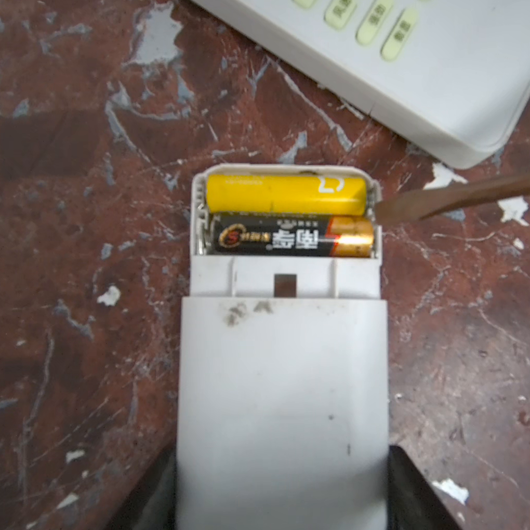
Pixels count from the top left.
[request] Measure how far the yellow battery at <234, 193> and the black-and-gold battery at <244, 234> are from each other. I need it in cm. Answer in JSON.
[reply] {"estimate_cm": 1.1}
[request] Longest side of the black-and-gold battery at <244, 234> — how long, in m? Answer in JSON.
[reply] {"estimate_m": 0.042}
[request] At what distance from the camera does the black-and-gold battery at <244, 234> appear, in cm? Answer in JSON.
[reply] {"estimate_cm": 9.1}
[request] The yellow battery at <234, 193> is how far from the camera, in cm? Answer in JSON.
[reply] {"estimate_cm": 9.3}
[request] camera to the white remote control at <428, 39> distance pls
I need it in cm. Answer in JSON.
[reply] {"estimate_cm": 9.8}
